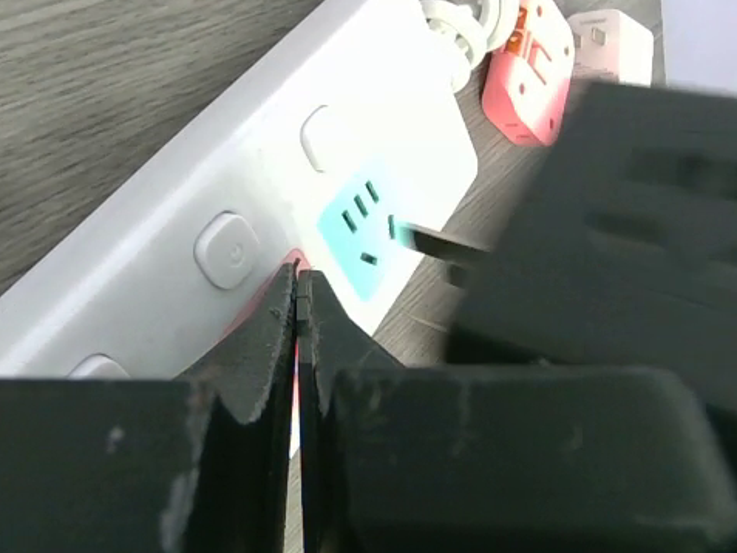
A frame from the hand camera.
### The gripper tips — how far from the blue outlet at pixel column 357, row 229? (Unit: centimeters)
About 3.1 cm

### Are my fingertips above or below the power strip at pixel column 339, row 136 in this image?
Below

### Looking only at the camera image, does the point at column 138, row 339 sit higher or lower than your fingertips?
Lower

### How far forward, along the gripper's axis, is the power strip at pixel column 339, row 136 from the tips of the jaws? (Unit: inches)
About 1.5 in

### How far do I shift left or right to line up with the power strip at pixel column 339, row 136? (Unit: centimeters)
1.1 cm to the right

